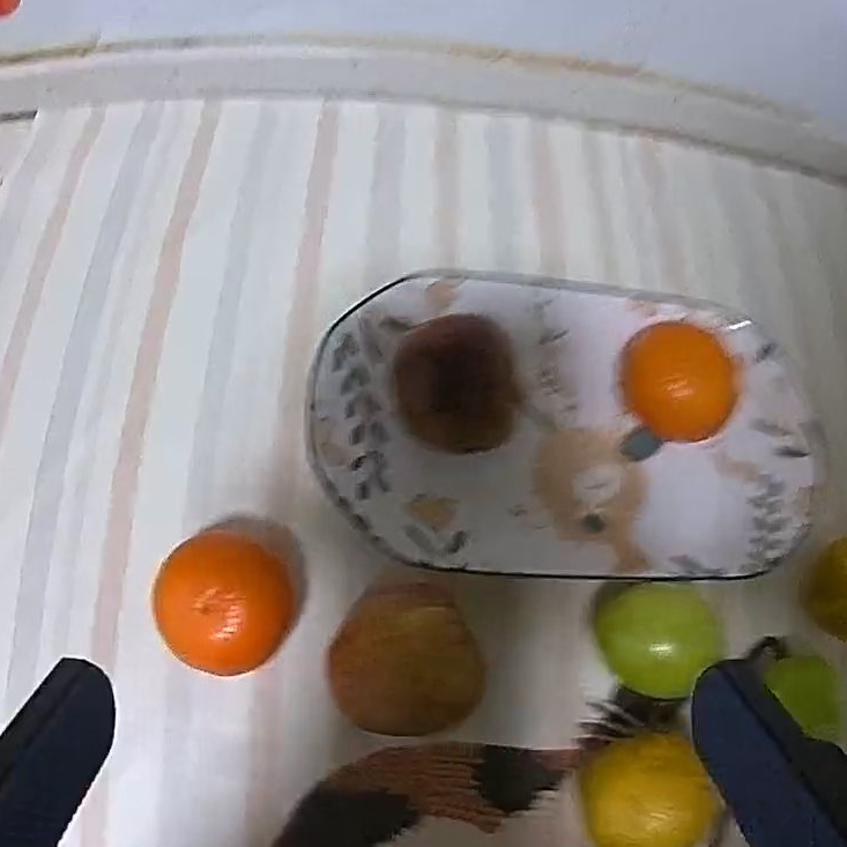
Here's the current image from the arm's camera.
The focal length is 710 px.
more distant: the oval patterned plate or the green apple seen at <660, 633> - The oval patterned plate
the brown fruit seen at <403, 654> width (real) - 6.3 centimetres
